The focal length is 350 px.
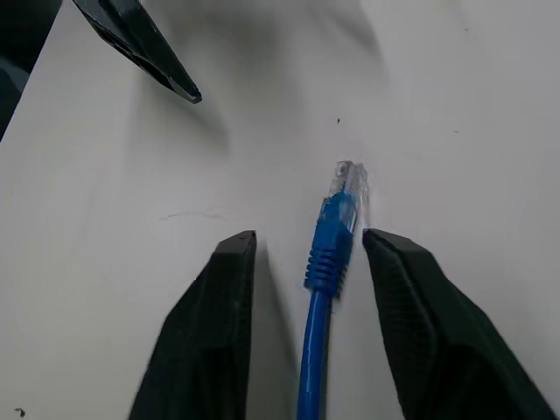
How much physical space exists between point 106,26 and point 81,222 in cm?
6.8

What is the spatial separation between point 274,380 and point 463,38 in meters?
0.152

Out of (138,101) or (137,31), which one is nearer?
(137,31)

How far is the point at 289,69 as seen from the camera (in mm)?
147

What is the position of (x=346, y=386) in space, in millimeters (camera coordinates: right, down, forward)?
(18, 46, 89)

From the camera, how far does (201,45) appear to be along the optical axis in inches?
6.21

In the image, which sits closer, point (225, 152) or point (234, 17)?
point (225, 152)

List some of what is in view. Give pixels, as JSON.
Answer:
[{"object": "blue cable", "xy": [331, 255]}, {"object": "table", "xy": [455, 95]}]

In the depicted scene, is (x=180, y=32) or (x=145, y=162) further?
(x=180, y=32)

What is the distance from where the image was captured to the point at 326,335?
0.096 metres

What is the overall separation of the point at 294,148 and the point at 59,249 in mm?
91

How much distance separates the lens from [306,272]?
0.101 m

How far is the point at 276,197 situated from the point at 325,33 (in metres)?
0.087

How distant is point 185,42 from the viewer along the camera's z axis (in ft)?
0.524

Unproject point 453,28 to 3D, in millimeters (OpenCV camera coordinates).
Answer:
(77, -79, 147)

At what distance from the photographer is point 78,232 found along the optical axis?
0.121 meters

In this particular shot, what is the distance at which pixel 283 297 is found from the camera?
10.2 cm

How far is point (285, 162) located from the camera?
125 mm
